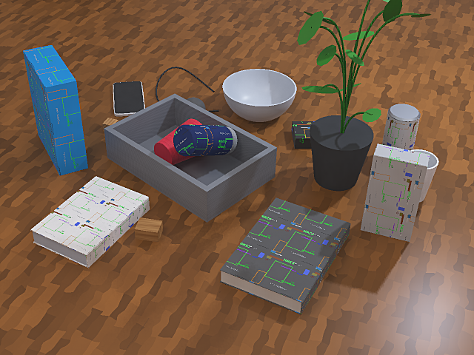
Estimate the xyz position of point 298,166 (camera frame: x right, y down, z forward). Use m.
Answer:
(0.130, -0.023, 1.471)

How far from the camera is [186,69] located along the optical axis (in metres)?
1.788

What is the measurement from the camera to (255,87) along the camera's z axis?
1672 mm

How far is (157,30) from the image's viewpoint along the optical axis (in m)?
1.975

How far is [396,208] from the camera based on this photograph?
1.256m

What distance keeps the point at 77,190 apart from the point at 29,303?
0.995 ft

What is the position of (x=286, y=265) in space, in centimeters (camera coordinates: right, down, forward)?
(8.6, 15.2, 119.2)

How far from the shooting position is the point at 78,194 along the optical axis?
4.370ft

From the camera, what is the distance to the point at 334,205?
1372 millimetres

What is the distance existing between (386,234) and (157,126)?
1.843 ft

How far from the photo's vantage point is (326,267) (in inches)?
47.76

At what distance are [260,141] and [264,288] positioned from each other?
14.37 inches

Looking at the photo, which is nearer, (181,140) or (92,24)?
(181,140)

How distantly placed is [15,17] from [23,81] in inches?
15.37

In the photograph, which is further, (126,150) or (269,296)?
(126,150)

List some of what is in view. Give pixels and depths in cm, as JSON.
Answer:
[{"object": "box", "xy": [56, 109], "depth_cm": 133.7}]

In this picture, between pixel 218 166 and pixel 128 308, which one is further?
pixel 218 166

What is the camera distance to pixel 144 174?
140.6 cm
